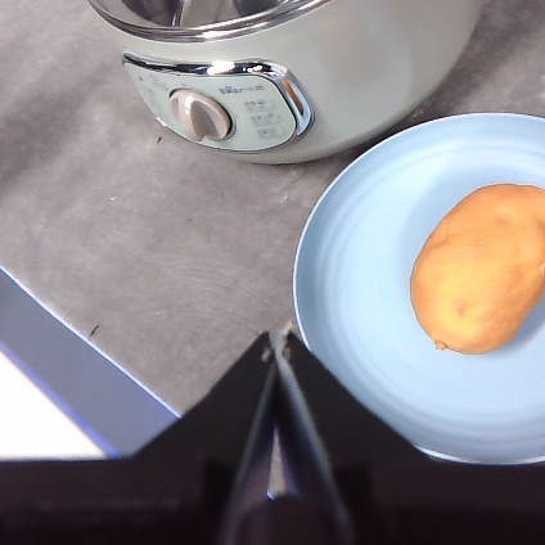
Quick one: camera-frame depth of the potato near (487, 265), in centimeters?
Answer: Somewhere near 27.2 centimeters.
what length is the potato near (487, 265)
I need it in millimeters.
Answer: About 94 millimeters.
